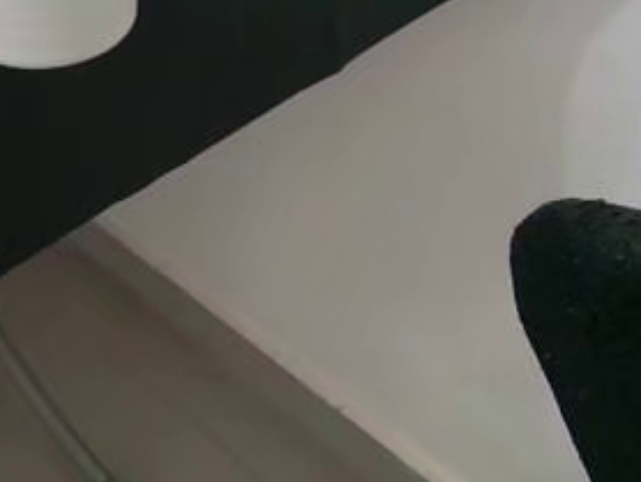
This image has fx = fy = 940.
The spot at (586, 40) is how far from the camera? [centimeters] Use a full sentence. The distance between the lens and the spot at (586, 40) is 53.3 centimetres.
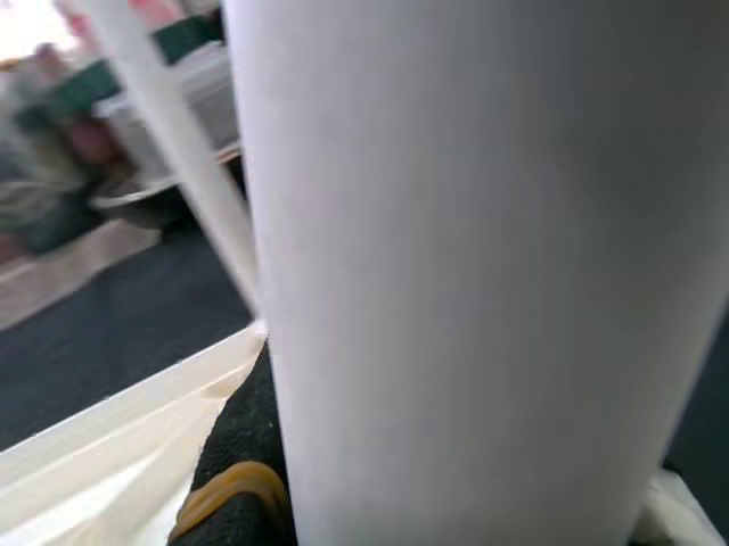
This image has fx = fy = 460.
The spot at (564, 85) is how far from the camera? [centimeters] Use a full sentence. The distance between the lens and the spot at (564, 85) is 3.8 centimetres.
